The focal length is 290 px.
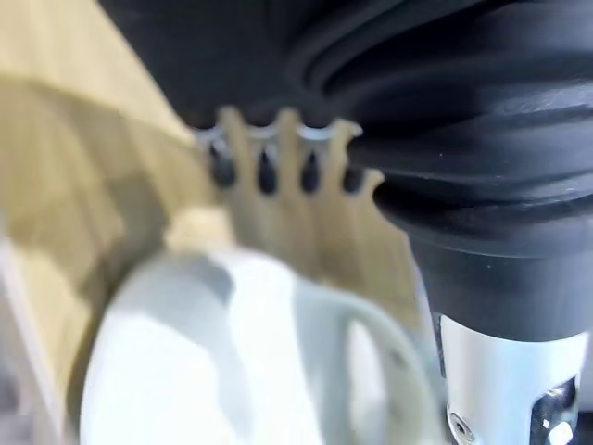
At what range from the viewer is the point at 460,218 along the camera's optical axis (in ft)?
0.225

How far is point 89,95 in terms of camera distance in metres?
0.194

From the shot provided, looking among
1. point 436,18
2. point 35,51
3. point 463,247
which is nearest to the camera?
point 436,18

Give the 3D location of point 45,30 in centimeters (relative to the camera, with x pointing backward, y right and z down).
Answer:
(-17.7, -16.0, -13.0)

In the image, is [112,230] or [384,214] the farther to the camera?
[112,230]

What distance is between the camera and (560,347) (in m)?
0.084

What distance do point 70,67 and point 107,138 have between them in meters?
0.047

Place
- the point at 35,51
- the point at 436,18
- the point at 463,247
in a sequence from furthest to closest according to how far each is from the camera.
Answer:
the point at 35,51 → the point at 463,247 → the point at 436,18

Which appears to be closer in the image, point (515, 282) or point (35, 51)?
point (515, 282)

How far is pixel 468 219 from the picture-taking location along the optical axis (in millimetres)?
68

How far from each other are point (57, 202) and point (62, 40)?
0.338ft

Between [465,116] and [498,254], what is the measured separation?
3.2 cm

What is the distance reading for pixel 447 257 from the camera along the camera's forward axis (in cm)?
8.4

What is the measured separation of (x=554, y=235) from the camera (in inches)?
2.43

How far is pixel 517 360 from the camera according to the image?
8.9 centimetres

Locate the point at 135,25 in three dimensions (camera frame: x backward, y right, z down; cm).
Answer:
(-6.4, -3.7, -4.7)

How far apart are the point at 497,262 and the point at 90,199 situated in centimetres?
23.2

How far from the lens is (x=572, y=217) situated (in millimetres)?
62

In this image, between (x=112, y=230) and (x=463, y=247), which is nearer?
(x=463, y=247)

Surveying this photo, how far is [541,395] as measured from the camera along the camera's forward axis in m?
0.091

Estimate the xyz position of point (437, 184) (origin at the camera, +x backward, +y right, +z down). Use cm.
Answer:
(-7.1, 3.3, -1.3)

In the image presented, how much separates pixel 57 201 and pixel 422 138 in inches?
8.88

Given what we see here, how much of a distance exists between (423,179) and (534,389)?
77 mm
